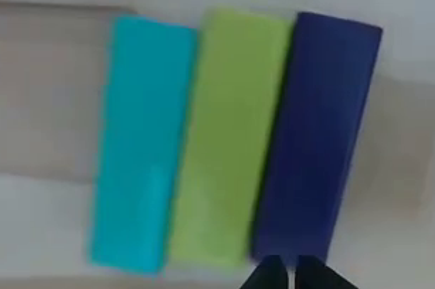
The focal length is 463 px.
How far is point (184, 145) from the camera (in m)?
0.14
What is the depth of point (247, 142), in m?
0.14
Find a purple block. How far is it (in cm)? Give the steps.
Location: (316, 133)
Edge pixels: (274, 134), (353, 150)
Span in the image = √((353 − 274)² + (150 − 134)²) = 81 px
Real span ≈ 2.4 cm
Distance = focal length × real span ÷ span in the image = 463 × 2.4 ÷ 81 = 13.7 cm
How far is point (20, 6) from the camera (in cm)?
14.2
